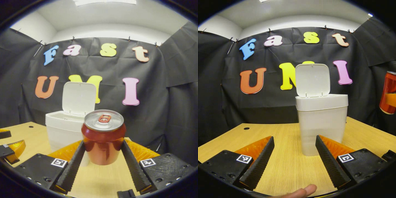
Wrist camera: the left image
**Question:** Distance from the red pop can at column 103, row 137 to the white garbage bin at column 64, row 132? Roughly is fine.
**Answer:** 26 cm

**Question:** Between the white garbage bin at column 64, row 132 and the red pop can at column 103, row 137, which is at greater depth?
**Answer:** the white garbage bin

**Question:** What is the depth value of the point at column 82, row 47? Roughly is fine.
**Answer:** 94 cm

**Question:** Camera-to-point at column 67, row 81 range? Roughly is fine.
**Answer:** 89 cm

